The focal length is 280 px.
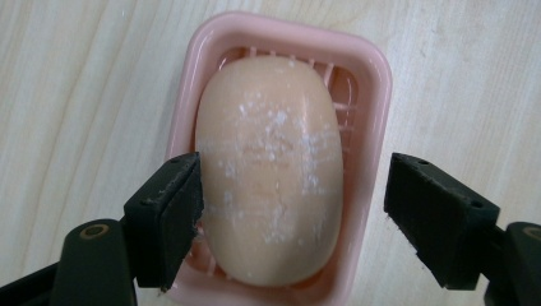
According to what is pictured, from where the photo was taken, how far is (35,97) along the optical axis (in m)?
0.139

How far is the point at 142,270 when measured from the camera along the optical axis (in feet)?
0.223

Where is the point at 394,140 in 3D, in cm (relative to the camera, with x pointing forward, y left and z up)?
(14.4, -6.5, 0.6)

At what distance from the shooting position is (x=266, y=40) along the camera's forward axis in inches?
4.74

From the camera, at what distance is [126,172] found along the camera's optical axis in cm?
14.1

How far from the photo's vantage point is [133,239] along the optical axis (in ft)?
0.217

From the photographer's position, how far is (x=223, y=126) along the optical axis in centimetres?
10.3

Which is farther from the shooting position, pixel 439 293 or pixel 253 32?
pixel 439 293

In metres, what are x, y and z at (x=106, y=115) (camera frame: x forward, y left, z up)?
(0.140, 0.083, 0.019)

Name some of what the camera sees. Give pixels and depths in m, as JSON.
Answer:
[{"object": "soap dish", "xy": [369, 82], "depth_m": 0.119}]

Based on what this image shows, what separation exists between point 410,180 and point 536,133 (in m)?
0.116

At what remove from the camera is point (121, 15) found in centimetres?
13.9

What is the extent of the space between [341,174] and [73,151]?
132 millimetres

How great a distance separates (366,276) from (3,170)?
0.194 m

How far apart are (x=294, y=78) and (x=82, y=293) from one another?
0.088m

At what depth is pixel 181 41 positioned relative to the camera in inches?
5.51

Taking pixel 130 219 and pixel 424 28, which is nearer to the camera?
pixel 130 219

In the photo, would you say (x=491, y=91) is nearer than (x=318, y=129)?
No
